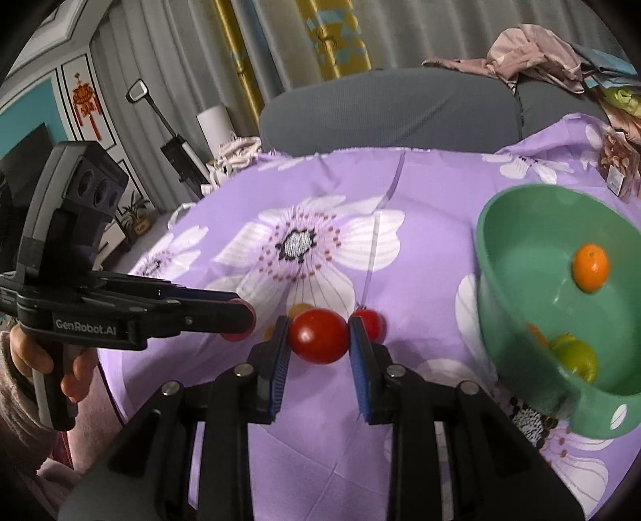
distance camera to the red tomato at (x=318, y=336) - 103 mm.
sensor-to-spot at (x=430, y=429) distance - 50 mm.
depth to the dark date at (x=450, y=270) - No dark date in this image.
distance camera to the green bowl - 173 mm.
